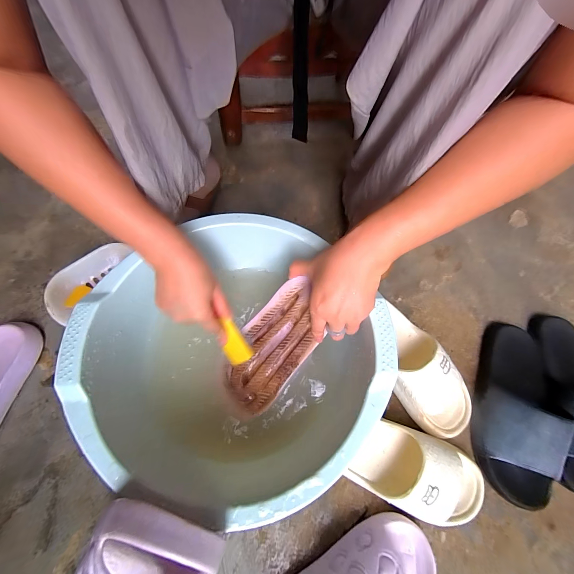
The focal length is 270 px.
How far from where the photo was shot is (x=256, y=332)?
16.47 inches

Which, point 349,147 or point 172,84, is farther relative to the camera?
point 349,147

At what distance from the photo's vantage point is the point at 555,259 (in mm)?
550

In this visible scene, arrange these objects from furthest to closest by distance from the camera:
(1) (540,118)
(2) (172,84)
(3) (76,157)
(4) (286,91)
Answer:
(4) (286,91) → (2) (172,84) → (3) (76,157) → (1) (540,118)

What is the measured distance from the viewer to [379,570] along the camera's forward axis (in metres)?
0.311

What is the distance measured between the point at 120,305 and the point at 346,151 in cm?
57.2

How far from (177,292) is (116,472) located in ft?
0.619

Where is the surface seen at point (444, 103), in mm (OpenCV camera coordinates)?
(133, -154, 226)

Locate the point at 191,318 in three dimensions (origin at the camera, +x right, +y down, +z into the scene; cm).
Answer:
(-11.6, 3.8, 32.3)

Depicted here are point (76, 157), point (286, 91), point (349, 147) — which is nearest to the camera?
point (76, 157)

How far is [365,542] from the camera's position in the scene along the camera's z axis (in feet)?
1.109

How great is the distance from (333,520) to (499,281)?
0.506 meters

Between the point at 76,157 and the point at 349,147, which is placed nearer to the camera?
the point at 76,157

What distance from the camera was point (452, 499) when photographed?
1.130 feet

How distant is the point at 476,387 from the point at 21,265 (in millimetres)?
841

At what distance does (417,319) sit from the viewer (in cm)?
49.0

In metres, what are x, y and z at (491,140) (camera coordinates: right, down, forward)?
(0.177, -0.127, 0.232)

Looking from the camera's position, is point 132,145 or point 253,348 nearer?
point 132,145

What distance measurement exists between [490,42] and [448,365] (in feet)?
1.218

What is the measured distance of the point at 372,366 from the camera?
0.312 m

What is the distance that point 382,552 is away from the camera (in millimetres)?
323

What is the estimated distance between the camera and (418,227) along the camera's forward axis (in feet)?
0.863

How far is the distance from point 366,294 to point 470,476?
12.84 inches
